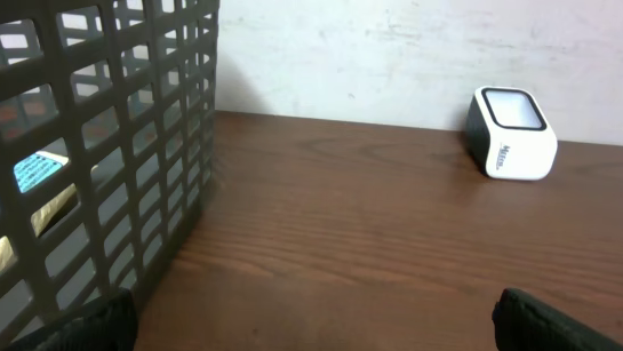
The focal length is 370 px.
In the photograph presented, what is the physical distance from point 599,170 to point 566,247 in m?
0.228

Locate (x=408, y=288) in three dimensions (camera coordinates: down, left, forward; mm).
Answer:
(97, -83, 317)

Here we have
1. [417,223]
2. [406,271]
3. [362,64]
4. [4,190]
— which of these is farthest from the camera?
[362,64]

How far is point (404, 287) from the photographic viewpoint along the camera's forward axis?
0.317 m

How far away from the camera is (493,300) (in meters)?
0.311

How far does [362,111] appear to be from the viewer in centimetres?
60.9

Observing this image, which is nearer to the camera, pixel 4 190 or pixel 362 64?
pixel 4 190

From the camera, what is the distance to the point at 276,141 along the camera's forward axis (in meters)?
0.538

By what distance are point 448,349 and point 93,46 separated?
0.288 m

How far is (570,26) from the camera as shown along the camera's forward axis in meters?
0.520

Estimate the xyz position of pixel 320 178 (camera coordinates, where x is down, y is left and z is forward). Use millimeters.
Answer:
(4, -11, 457)

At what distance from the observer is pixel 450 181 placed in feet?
1.555

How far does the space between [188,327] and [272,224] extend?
13.4cm

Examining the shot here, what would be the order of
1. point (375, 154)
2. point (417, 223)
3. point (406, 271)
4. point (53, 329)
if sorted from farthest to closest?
point (375, 154)
point (417, 223)
point (406, 271)
point (53, 329)

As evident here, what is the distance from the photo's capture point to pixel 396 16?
0.531 meters

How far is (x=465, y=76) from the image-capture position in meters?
0.567

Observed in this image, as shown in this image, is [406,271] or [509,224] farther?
[509,224]

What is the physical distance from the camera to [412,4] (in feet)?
1.708

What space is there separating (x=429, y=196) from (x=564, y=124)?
32.7 centimetres

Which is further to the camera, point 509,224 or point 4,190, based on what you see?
point 509,224

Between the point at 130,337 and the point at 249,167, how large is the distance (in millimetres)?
382

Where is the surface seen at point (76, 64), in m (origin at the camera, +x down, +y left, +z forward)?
(-0.045, 0.094, 0.148)

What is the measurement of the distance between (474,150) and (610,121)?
25.8 centimetres
